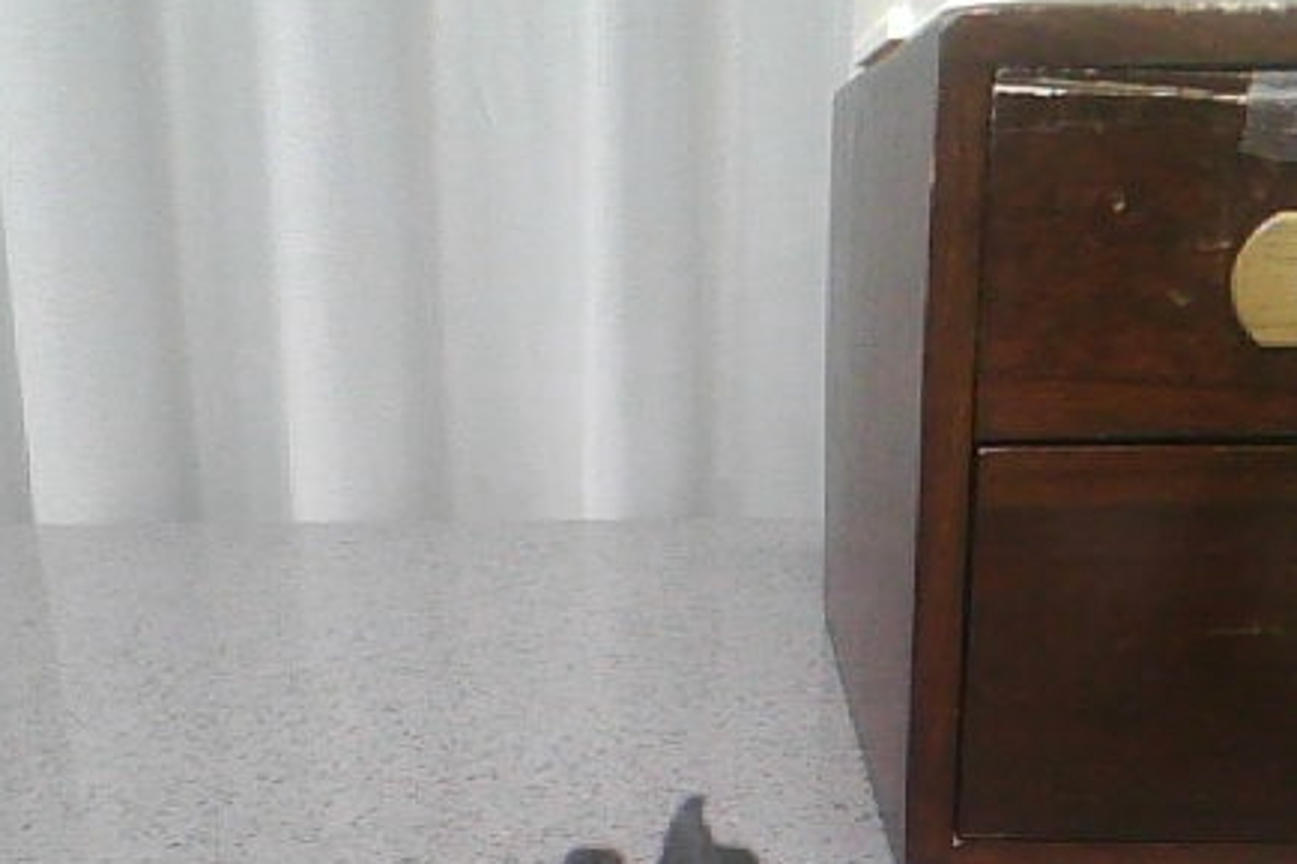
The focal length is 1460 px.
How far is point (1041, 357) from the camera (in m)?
0.342
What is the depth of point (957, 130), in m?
0.330
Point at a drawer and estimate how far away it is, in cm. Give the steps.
Location: (1238, 641)
Opposite edges: (1288, 446), (1288, 844)
Span in the image = 844 − 446 = 398 px
Real span ≈ 10.2 cm
Distance from the camera = focal length × real span ÷ span in the image = 1460 × 10.2 ÷ 398 = 37.4 cm
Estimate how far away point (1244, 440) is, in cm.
34.5
